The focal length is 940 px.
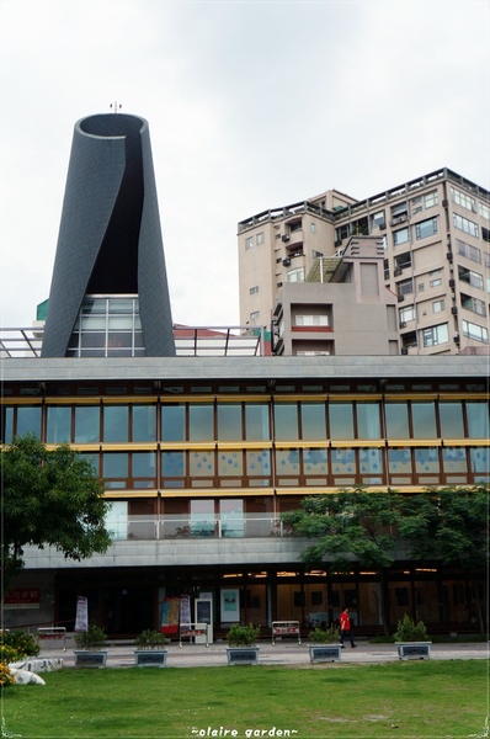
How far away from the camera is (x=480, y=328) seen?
249 ft

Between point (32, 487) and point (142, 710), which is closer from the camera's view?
point (142, 710)

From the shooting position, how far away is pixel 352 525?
1260 inches

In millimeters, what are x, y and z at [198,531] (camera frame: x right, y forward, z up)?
(-1661, 33844, -5825)

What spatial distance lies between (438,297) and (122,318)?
36252mm

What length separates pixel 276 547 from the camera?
33.7 meters

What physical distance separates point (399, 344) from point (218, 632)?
147ft

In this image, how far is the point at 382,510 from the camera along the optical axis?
32.2 metres

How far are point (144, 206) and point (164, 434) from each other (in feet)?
59.7

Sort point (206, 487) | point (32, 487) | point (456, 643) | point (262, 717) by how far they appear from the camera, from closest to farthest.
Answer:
1. point (262, 717)
2. point (32, 487)
3. point (456, 643)
4. point (206, 487)

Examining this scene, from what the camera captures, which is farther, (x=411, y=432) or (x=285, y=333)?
(x=285, y=333)

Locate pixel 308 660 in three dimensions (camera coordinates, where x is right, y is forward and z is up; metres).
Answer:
(1.65, 24.48, -7.58)

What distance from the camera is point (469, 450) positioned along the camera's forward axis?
121ft

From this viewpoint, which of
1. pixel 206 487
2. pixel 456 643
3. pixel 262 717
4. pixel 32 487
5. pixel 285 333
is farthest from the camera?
pixel 285 333

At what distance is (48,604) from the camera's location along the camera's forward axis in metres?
34.7

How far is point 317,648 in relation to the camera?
23.5 metres

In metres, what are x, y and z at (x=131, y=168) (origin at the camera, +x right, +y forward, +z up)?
(-6.38, 52.69, 11.28)

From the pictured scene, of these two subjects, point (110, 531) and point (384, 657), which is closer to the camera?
point (384, 657)

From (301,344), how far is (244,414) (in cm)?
3017

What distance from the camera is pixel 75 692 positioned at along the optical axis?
59.9 ft

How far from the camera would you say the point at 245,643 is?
2458 cm

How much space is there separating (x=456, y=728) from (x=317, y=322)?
53.8 metres

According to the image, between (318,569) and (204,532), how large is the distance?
14.6ft
